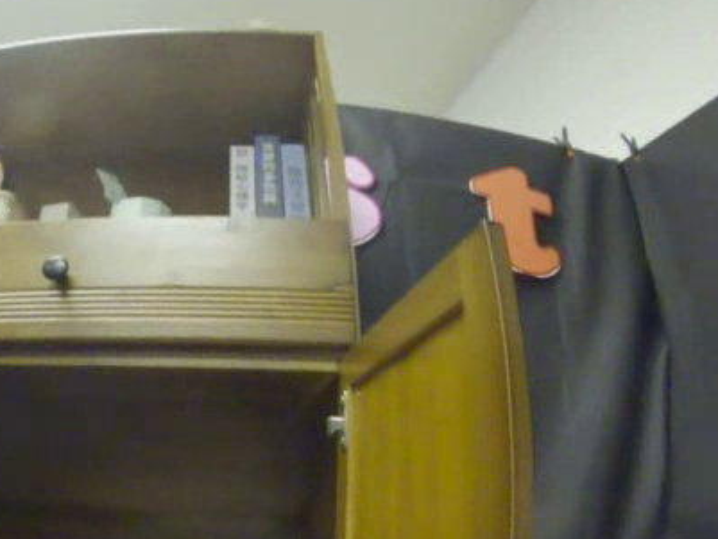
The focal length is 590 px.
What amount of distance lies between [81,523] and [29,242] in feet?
1.633

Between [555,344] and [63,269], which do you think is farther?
[555,344]

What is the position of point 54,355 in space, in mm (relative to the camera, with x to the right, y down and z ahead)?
(-279, 80, 470)

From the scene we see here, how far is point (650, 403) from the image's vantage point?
42.02 inches

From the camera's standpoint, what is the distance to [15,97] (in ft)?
2.698

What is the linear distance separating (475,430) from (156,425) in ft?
2.135

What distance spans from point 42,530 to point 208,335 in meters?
0.509

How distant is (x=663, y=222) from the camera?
125.3 cm

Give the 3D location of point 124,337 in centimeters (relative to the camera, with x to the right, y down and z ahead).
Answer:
(-20.9, 6.4, 48.1)

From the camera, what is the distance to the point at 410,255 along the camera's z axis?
1.102 metres

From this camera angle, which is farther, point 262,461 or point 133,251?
point 262,461

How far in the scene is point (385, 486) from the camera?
1.251 feet

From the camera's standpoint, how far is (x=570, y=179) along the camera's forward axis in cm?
135.0

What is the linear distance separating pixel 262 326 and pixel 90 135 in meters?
0.681

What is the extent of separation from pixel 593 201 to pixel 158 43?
3.347 ft

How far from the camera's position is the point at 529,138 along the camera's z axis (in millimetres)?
1412

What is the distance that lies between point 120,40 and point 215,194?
1.228 feet

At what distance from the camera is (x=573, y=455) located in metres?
0.974

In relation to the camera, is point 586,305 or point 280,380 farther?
point 586,305

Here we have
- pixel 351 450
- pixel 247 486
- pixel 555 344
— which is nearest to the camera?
pixel 351 450

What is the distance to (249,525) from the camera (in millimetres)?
744

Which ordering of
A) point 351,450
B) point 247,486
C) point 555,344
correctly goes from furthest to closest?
1. point 555,344
2. point 247,486
3. point 351,450

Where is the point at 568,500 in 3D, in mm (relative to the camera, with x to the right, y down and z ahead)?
(408, 435, 929)
